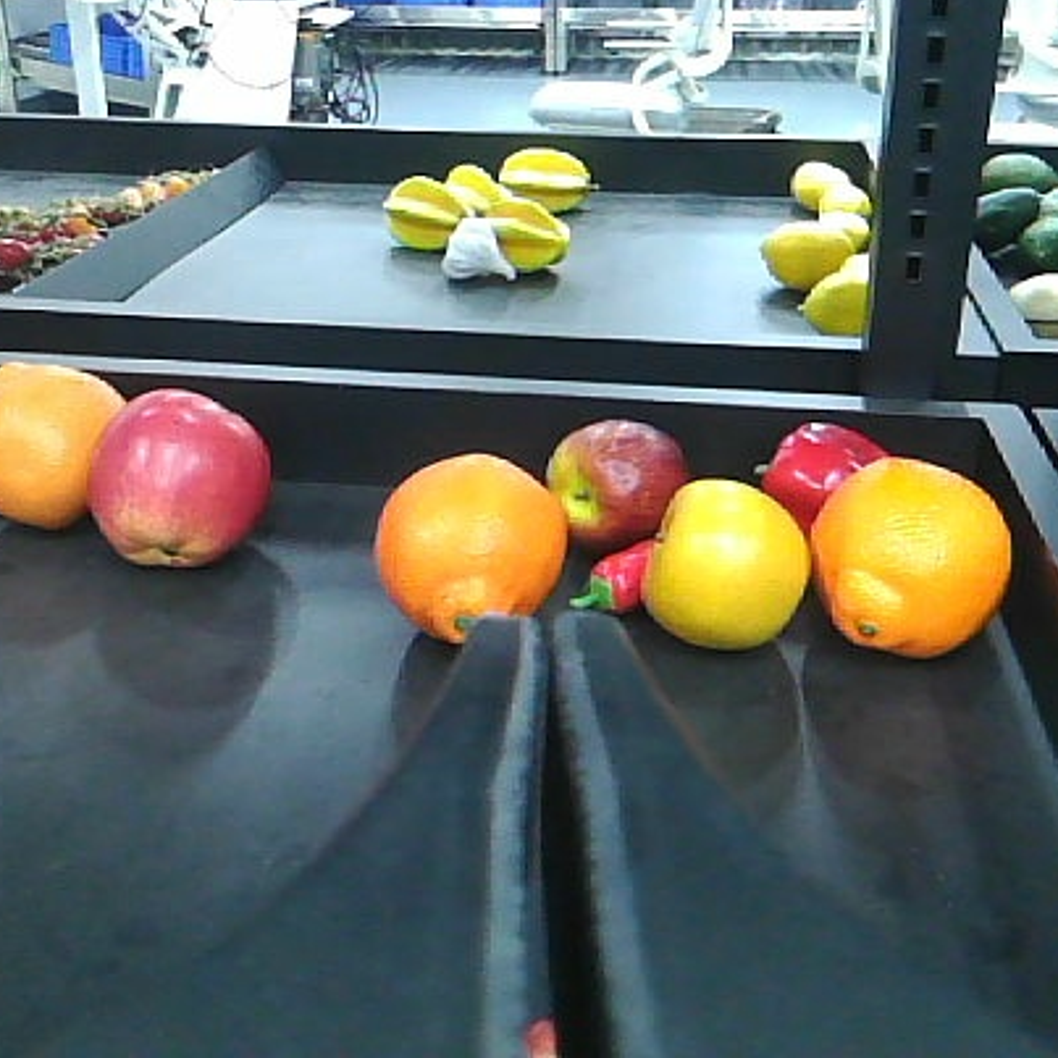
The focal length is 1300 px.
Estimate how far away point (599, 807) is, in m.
0.084
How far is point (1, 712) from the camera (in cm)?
58.9
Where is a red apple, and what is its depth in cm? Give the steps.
Position in the image: (177, 481)
Opposite edges: (90, 477), (269, 477)
Apparent size = 269 - 90 = 179 px
Real size ~ 9.2 cm
Distance from the camera = focal length * real size / apparent size = 1300 * 9.2 / 179 = 66.8 cm
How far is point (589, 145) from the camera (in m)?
1.516
